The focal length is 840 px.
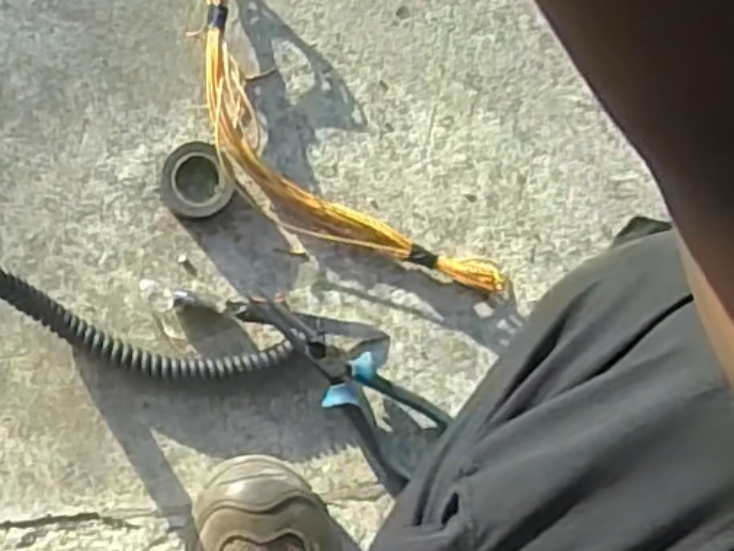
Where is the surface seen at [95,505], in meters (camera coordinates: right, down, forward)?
(-0.193, 0.162, 0.572)

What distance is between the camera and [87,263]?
0.59 m

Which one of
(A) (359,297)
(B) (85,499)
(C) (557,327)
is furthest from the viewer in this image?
(A) (359,297)

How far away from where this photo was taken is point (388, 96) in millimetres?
672

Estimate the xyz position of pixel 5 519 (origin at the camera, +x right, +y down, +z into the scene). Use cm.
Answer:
(-25.2, 17.0, 55.1)

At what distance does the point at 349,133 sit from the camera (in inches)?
25.88

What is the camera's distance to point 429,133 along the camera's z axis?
26.61 inches

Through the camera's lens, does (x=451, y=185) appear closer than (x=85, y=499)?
No

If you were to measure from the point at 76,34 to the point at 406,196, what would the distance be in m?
0.28

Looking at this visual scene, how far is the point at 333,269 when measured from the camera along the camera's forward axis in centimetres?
63.8

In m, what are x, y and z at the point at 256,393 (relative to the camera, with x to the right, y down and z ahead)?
(-0.083, 0.086, 0.611)

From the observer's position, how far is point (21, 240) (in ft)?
1.89

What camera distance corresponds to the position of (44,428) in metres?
0.57

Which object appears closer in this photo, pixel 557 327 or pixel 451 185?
pixel 557 327

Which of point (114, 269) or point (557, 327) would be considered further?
point (114, 269)

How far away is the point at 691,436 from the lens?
0.740ft

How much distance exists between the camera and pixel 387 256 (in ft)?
2.13

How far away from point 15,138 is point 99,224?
0.09 m

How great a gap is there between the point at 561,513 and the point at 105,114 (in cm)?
47.8

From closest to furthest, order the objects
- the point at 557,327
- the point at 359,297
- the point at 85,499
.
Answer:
the point at 557,327 → the point at 85,499 → the point at 359,297

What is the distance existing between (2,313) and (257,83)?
0.26 m

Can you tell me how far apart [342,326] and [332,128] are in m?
0.15

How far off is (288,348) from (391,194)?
147 millimetres
